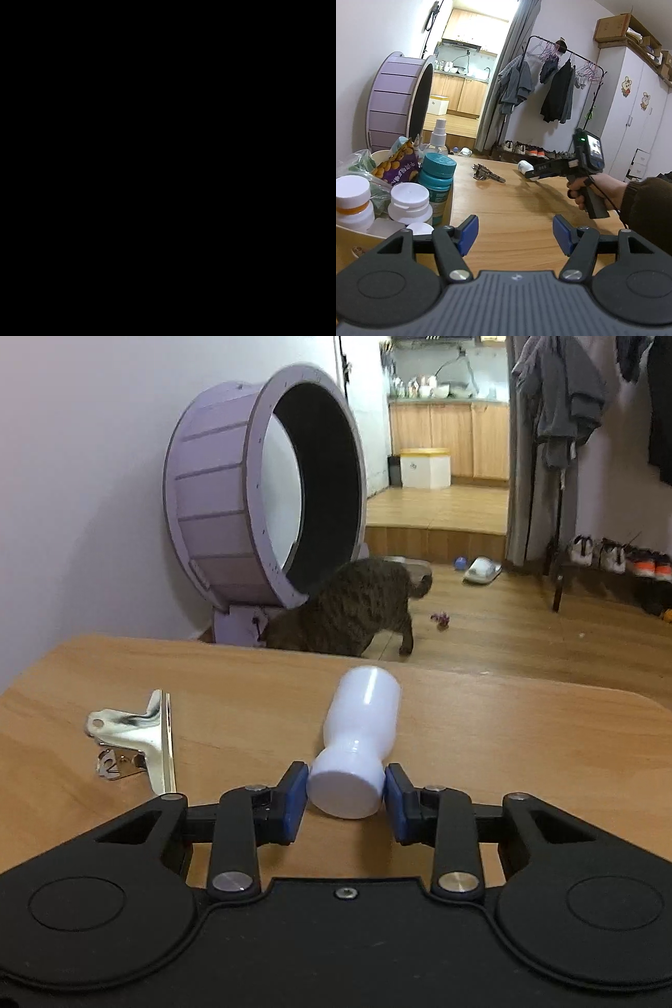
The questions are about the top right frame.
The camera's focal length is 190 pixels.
What is the distance between the camera and the clothes rack near (559, 90)? In m, please. Just the number.
1.75
What is the distance between the camera and the clip near (487, 174)? In m, please. Just the number.
0.45
What is the distance between the camera and the teal-capped bottle near (438, 180)? In m, please. Just the number.
0.23
What is the distance between the camera and the point at (558, 136)? In m, please. Just the number.
2.39
What is the distance between the camera and the point at (659, 121)? In m, please. Just the number.
2.13
What is the distance between the camera and the point at (657, 157)? In m, please. Just the number.
2.19
